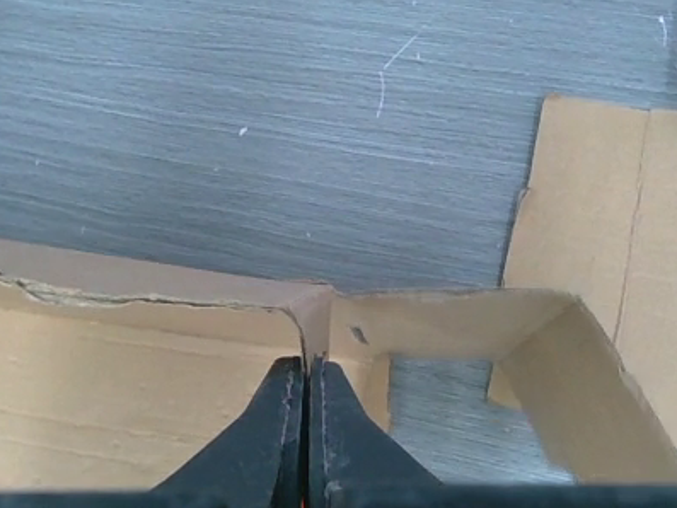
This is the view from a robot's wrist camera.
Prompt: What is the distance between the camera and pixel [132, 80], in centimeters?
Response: 41.7 cm

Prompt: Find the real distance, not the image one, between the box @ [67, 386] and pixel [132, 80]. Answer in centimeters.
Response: 19.0 cm

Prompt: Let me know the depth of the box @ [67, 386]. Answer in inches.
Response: 14.3 in

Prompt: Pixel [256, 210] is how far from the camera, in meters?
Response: 0.388 m

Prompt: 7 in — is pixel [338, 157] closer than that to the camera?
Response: no

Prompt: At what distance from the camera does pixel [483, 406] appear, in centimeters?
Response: 35.0 cm

